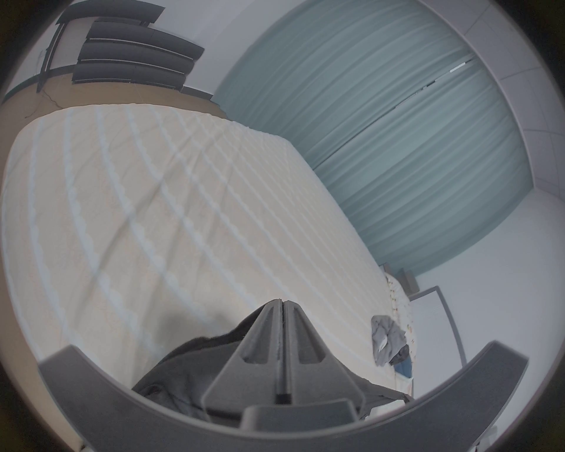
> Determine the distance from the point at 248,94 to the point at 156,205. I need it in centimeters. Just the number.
198.2
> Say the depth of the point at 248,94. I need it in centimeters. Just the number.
144.0
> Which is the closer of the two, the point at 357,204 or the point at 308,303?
point at 308,303
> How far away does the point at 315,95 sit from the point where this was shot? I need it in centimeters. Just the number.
116.4
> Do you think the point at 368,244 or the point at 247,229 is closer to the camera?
point at 247,229
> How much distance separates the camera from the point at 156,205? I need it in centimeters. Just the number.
20.6
